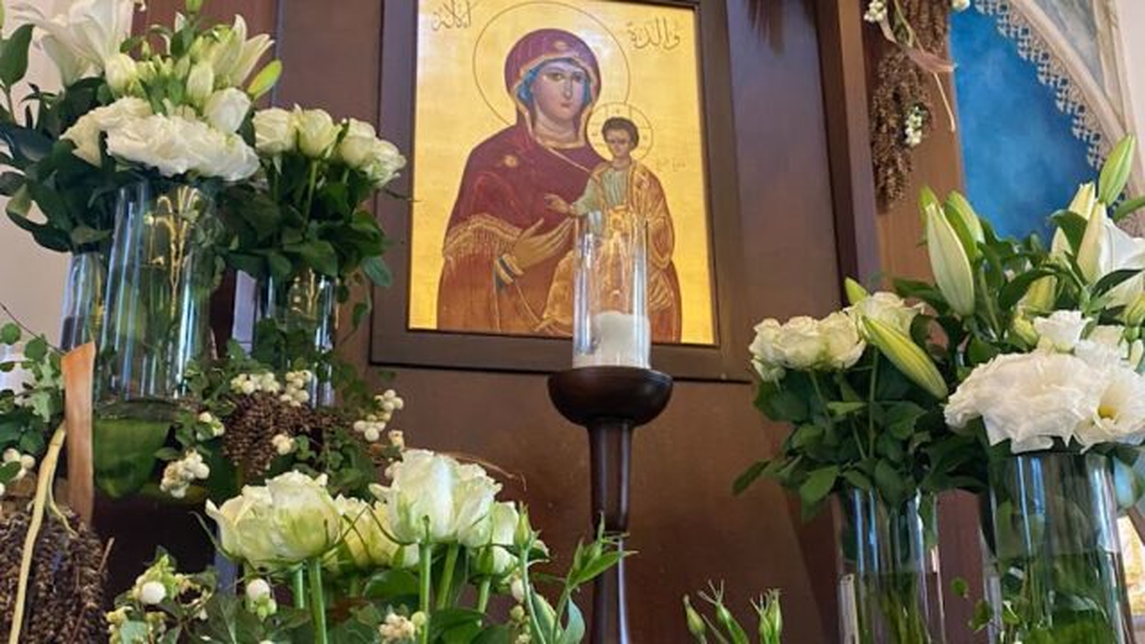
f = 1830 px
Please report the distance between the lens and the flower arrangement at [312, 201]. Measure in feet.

7.2 ft

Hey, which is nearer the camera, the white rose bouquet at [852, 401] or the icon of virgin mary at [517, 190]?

the white rose bouquet

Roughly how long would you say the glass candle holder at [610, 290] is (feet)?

0.6 ft

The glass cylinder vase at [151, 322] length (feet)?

1.2 ft

